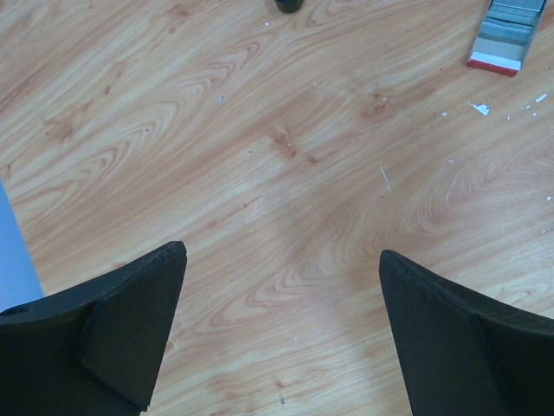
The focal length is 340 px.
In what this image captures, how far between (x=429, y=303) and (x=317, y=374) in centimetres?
23.7

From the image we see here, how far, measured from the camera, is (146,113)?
35.2 cm

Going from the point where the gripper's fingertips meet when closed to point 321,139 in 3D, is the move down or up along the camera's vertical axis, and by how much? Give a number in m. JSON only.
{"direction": "up", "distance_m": 0.083}

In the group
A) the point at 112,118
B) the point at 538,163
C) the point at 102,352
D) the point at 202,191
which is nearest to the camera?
the point at 102,352

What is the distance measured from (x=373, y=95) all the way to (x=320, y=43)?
0.229 ft

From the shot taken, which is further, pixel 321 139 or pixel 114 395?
pixel 321 139

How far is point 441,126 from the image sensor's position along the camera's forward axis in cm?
28.0

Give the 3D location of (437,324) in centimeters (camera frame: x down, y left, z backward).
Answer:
(3.1, -4.3, -9.2)

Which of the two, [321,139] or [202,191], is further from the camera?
[202,191]

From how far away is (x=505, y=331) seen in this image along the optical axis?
6.4cm

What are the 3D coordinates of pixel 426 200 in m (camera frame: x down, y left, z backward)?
(-0.009, -0.120, -0.282)

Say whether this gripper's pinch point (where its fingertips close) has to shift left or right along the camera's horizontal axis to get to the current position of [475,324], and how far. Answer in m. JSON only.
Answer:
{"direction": "right", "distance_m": 0.043}

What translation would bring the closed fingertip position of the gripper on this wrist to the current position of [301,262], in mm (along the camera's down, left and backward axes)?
(28, -18, -158)

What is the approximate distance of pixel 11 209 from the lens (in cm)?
39.7

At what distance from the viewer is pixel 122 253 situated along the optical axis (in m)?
0.355

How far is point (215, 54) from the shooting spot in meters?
0.334

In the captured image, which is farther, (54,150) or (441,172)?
(54,150)

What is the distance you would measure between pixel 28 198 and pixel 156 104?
0.196m

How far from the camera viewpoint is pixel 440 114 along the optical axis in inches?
11.04

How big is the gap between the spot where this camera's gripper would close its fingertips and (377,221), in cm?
16.5

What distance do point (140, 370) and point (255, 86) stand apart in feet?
0.904

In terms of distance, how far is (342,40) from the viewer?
11.90 inches

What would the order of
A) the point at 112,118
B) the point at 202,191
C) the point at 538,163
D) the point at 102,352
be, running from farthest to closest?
the point at 112,118 > the point at 202,191 > the point at 538,163 > the point at 102,352

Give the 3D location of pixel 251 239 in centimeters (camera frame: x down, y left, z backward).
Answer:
(2.7, 2.9, -32.0)

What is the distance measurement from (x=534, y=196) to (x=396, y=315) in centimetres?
21.3

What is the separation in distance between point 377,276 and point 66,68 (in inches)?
15.91

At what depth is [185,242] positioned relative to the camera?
33.7cm
